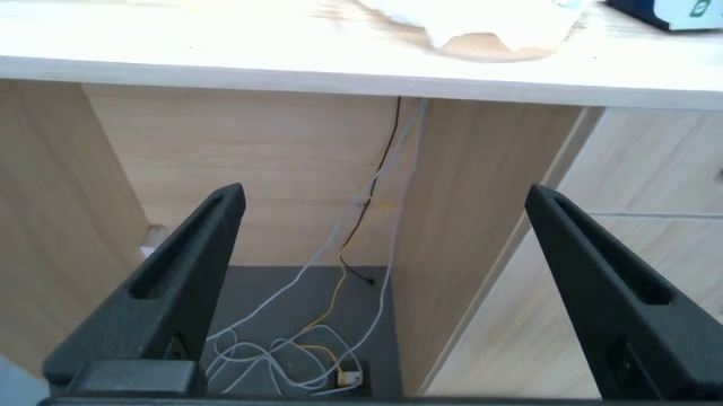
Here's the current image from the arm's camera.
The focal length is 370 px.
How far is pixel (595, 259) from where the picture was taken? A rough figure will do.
96 mm
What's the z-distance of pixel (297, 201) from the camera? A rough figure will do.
1049 mm
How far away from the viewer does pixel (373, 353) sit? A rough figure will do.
1113 mm
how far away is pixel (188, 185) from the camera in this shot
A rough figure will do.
989 mm
